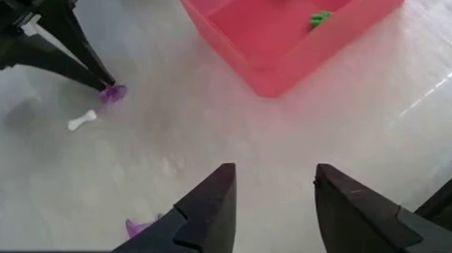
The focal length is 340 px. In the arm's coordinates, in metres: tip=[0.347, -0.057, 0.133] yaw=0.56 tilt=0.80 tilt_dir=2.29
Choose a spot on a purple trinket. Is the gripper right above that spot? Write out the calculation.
Purple trinket: pixel (114, 93)
Where the gripper would land: (299, 234)
Error right in the picture: about -0.155 m
Error up in the picture: about 0.120 m
Picture right, in the arm's axes = (cos(yaw), sin(yaw)) = (cos(0.56), sin(0.56)) = (0.847, 0.531)
Picture up, in the arm's axes = (-sin(yaw), cos(yaw)) = (-0.531, 0.847)
Move = error right * picture right + error up * picture up = -0.155 * (0.847, 0.531) + 0.120 * (-0.531, 0.847) = (-0.195, 0.019) m
Target = tip + move = (0.347, -0.057) + (-0.195, 0.019) = (0.152, -0.038) m
Distance to move = sqrt((-0.195)^2 + 0.019^2) = 0.196 m
Lined up (within 0.02 m)? 0.196 >= 0.02, so no
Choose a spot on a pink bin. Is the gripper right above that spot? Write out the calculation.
Pink bin: pixel (307, 14)
Where the gripper would land: (299, 234)
Error right in the picture: about 0.018 m
Error up in the picture: about 0.188 m
Picture right, in the arm's axes = (cos(yaw), sin(yaw)) = (cos(0.56), sin(0.56)) = (0.847, 0.531)
Picture up, in the arm's axes = (-sin(yaw), cos(yaw)) = (-0.531, 0.847)
Move = error right * picture right + error up * picture up = 0.018 * (0.847, 0.531) + 0.188 * (-0.531, 0.847) = (-0.085, 0.169) m
Target = tip + move = (0.347, -0.057) + (-0.085, 0.169) = (0.262, 0.112) m
Distance to move = sqrt((-0.085)^2 + 0.169^2) = 0.189 m
Lined up (within 0.02 m)? 0.189 >= 0.02, so no
